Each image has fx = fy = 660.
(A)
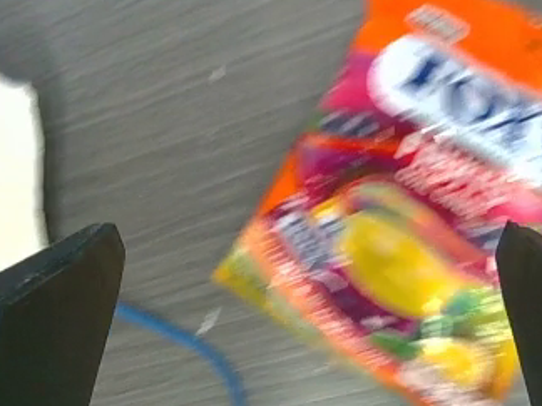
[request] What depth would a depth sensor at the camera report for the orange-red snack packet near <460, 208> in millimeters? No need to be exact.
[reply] 260mm
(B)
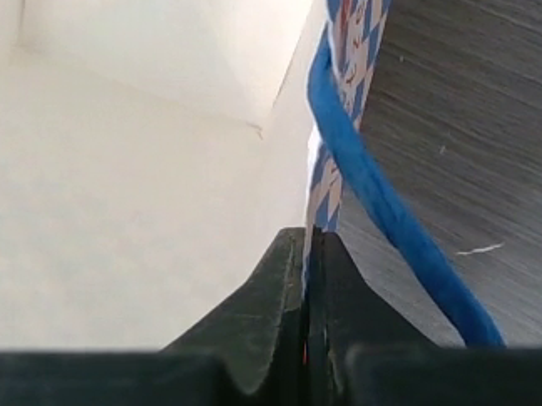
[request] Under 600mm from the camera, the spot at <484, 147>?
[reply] yes
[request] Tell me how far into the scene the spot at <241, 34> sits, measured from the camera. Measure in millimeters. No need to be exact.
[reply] 365mm
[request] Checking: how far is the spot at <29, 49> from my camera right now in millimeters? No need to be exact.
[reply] 380mm
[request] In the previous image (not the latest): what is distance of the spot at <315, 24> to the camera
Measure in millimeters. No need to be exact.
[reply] 299mm
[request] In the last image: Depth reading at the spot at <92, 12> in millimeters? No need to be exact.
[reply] 369mm
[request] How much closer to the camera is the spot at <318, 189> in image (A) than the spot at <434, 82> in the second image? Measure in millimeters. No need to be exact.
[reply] 68mm
